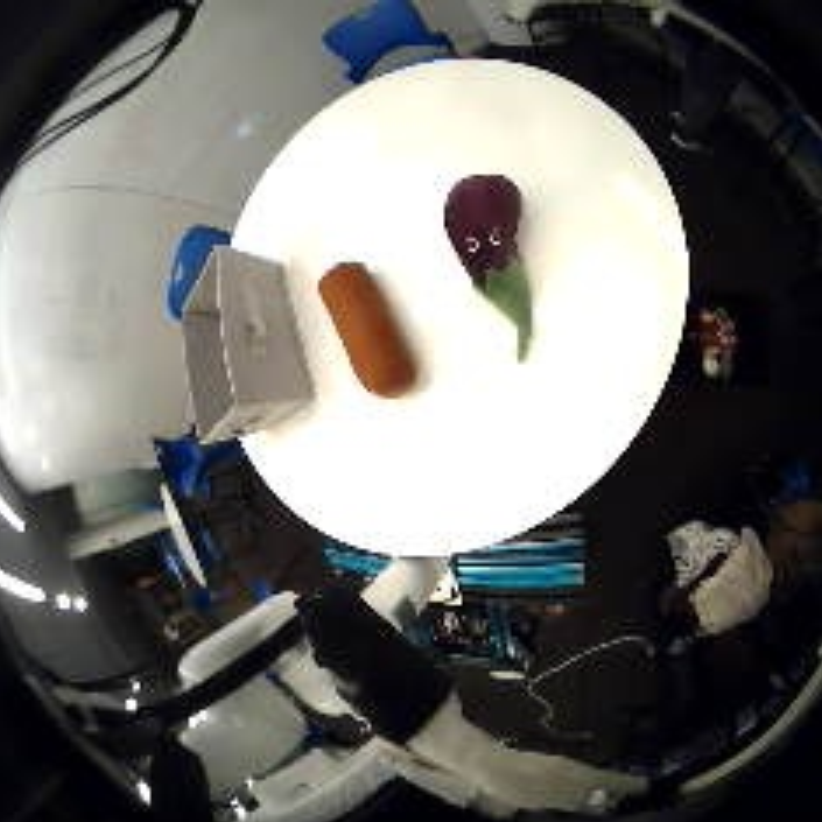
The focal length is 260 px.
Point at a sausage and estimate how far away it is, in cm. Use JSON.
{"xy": [369, 327], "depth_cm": 31.5}
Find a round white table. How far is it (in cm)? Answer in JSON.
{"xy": [452, 491], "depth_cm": 36.9}
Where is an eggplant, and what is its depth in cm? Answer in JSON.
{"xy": [487, 243], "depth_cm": 24.6}
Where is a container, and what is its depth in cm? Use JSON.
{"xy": [246, 344], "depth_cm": 36.9}
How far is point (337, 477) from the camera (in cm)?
47.3
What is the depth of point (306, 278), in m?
0.454
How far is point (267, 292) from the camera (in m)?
0.432
